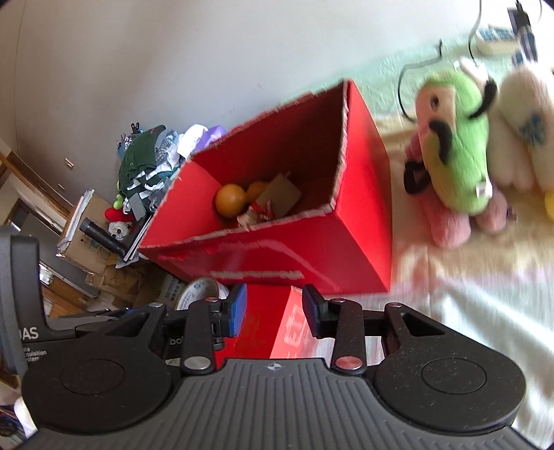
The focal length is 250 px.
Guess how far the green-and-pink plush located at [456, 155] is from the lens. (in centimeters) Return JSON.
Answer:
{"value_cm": 15.7}
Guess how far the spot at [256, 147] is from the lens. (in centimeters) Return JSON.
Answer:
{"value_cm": 36.7}
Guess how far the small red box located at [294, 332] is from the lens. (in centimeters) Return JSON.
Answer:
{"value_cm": 23.5}
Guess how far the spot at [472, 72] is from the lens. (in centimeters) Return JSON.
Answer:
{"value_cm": 19.7}
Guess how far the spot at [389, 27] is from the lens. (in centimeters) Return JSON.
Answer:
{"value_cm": 44.0}
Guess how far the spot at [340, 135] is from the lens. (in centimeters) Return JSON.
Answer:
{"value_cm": 30.9}
